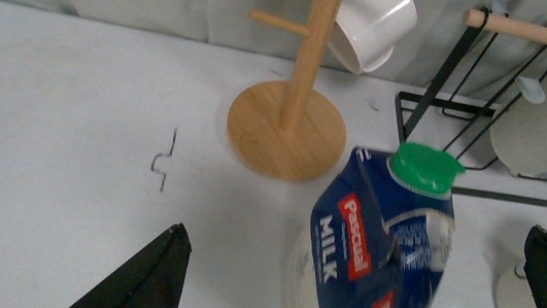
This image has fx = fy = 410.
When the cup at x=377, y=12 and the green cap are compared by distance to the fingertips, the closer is the green cap.
